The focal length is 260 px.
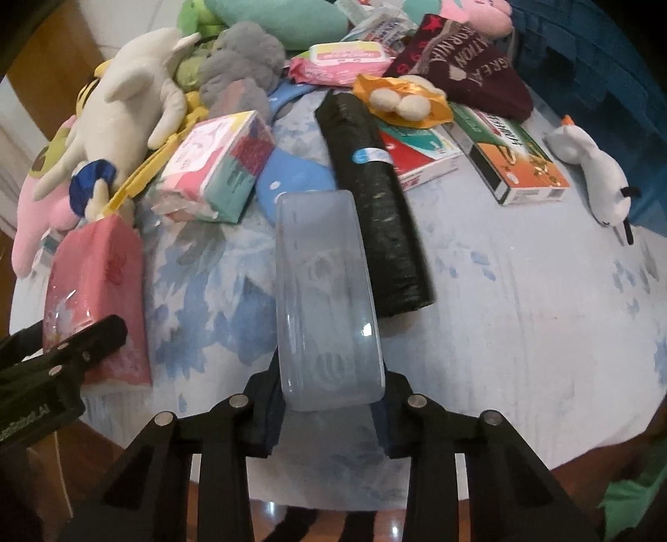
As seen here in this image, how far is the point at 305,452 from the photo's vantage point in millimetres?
111

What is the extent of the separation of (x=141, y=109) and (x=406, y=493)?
362 millimetres

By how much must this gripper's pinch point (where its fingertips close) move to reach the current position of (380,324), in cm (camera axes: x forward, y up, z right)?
(0.3, 1.6, 2.6)

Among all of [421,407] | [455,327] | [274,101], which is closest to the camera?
[421,407]

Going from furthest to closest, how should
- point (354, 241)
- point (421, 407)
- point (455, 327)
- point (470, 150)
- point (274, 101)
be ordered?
1. point (274, 101)
2. point (470, 150)
3. point (455, 327)
4. point (354, 241)
5. point (421, 407)

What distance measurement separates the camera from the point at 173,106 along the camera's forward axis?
176 millimetres

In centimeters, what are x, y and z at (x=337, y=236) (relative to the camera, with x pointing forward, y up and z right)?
(9.4, 1.8, 0.3)

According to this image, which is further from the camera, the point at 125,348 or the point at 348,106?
the point at 348,106

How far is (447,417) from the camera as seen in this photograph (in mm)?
67

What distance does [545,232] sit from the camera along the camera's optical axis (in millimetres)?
141

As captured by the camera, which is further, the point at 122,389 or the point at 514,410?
the point at 122,389

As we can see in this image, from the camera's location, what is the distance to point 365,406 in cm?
11.8

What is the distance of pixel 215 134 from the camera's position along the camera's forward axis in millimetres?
144

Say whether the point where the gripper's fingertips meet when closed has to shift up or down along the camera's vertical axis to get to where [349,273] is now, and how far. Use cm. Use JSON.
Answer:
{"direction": "up", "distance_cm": 4.0}

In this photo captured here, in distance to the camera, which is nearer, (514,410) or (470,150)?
(514,410)

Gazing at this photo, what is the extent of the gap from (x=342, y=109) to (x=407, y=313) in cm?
13.0

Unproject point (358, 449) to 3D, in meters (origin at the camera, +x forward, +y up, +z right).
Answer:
(0.109, -0.083, 0.015)

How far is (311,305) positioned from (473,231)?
0.413 ft

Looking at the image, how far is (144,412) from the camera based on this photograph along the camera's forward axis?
12.5 cm

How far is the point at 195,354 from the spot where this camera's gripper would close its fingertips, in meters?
0.083

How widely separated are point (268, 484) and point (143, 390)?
0.339ft

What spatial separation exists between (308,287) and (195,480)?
14.1 cm

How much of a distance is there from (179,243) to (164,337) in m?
0.073

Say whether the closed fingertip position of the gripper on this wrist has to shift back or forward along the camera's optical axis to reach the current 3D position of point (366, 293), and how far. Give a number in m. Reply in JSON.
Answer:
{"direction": "back", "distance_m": 0.041}

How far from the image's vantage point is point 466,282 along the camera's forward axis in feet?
0.445

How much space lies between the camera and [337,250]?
0.304ft

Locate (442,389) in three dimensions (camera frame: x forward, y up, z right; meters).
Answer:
(0.116, -0.054, 0.059)
